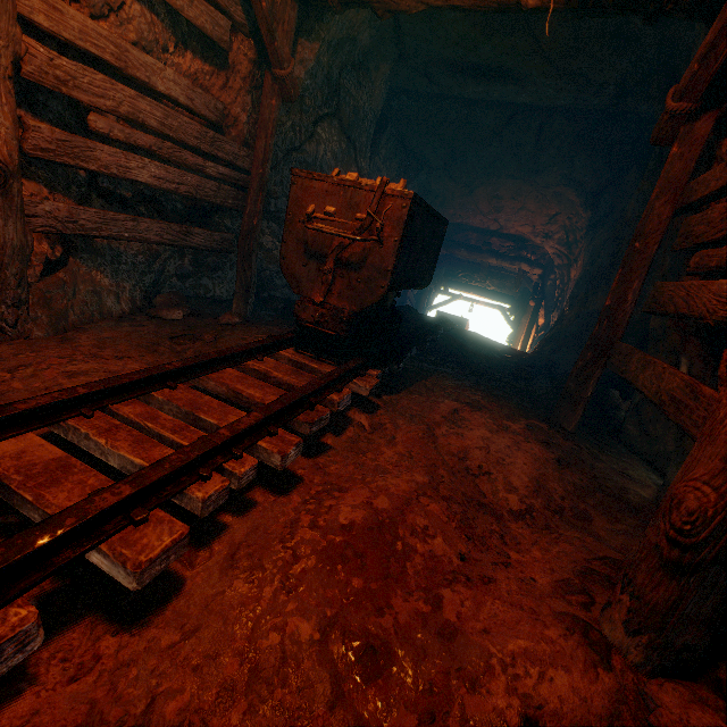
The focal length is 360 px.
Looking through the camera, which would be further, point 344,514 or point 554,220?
point 554,220

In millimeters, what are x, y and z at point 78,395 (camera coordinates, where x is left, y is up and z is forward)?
(1323, -151, 1690)

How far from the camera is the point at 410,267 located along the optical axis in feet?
10.3

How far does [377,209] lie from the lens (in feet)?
8.71

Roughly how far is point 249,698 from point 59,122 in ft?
13.5

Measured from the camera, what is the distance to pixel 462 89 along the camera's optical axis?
22.2 feet

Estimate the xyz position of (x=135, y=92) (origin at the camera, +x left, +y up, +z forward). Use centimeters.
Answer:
(197, 234, 314)

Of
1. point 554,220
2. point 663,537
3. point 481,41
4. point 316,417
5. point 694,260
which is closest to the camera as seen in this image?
point 663,537

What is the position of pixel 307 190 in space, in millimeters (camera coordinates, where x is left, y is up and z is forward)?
(437, 1347, 2826)

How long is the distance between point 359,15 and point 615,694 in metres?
7.40

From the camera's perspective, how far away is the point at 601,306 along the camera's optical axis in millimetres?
5867

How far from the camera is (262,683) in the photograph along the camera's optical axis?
1097 millimetres

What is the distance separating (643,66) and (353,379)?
20.3ft

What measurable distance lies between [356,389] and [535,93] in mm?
6733

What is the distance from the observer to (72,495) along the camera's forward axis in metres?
1.27

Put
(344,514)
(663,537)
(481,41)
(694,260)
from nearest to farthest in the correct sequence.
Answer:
(663,537)
(344,514)
(694,260)
(481,41)

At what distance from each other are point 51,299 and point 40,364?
0.88 metres

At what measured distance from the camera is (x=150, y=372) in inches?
80.9

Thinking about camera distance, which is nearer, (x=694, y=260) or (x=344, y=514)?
(x=344, y=514)

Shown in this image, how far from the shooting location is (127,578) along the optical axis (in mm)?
1113

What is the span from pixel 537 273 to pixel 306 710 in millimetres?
12428

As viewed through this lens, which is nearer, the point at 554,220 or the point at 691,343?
the point at 691,343

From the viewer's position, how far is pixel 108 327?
134 inches
